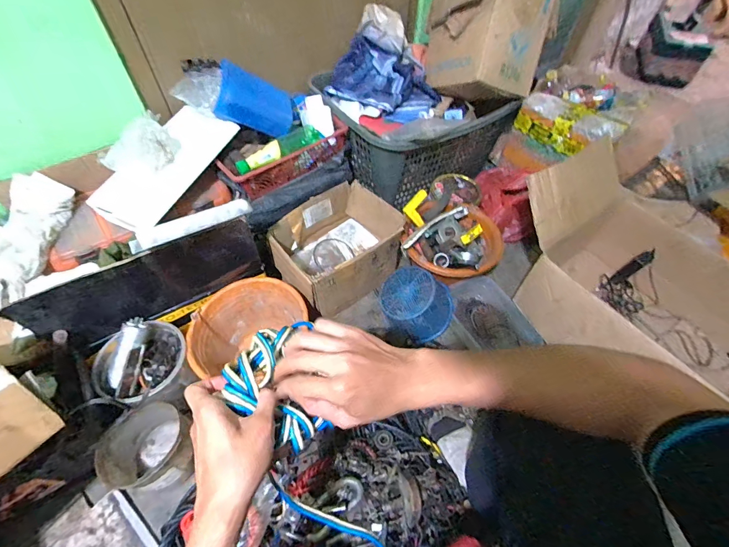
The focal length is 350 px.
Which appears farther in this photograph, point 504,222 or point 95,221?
point 504,222

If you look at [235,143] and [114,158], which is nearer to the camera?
[114,158]

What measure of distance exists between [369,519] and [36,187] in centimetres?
93.9

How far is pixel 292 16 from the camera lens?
92.3 cm

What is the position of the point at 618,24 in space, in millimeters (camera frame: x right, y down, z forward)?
(1382, -1355, 1931)

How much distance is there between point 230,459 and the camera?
297 mm

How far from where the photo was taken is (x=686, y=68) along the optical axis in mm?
1828

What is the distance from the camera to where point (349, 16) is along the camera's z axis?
998 millimetres

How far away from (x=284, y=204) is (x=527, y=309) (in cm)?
67.6

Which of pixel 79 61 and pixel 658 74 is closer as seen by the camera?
pixel 79 61

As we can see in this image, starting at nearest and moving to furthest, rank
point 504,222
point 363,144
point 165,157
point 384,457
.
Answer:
point 384,457, point 165,157, point 363,144, point 504,222

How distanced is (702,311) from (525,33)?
0.831 m

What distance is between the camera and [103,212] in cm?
75.9

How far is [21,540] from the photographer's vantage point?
2.281 ft

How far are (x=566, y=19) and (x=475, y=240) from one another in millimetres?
973

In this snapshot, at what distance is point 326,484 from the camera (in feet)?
1.940

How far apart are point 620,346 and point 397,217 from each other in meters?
0.562

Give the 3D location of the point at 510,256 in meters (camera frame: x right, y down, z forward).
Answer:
(0.455, -0.054, 1.106)

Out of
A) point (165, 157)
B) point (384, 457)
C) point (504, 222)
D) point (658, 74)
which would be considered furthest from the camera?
point (658, 74)

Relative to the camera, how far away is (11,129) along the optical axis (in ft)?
2.340

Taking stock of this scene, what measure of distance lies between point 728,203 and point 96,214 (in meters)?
1.537

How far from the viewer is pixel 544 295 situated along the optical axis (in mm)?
833

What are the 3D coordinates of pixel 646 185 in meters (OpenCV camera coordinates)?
(0.961, -0.299, 1.208)
